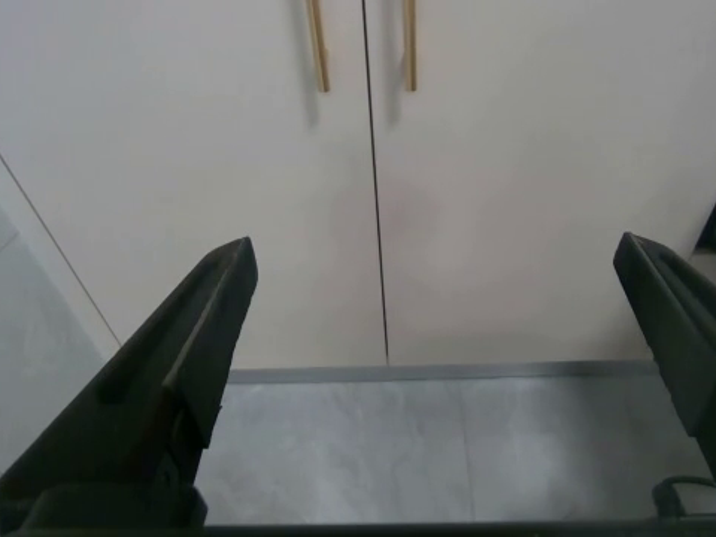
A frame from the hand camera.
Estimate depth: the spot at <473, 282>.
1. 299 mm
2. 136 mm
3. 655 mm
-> 3. 655 mm
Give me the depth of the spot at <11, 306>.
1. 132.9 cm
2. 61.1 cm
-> 2. 61.1 cm
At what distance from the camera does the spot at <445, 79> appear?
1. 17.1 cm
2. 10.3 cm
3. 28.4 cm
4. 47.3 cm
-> 4. 47.3 cm
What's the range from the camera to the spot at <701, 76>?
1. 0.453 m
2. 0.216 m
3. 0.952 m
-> 1. 0.453 m
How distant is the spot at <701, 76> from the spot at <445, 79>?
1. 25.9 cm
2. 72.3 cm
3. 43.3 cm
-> 1. 25.9 cm
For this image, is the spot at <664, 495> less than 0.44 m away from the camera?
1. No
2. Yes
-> 1. No
